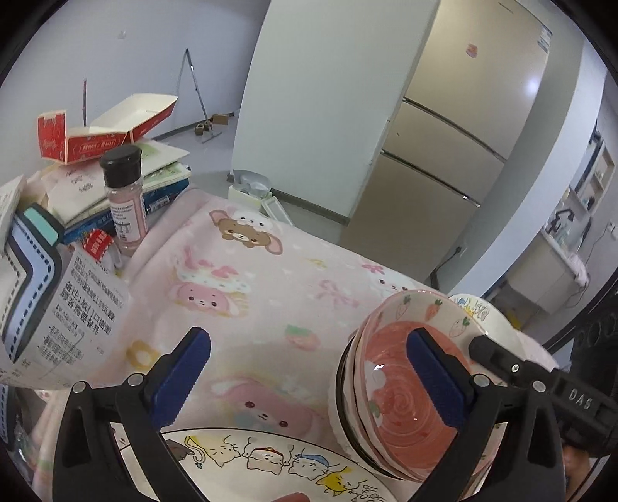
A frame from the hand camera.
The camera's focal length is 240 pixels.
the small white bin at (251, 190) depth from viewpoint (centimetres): 135.0
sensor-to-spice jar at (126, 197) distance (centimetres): 15.6
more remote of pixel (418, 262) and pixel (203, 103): pixel (203, 103)
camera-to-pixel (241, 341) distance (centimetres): 17.7
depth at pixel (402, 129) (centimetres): 77.1
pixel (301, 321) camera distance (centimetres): 20.7
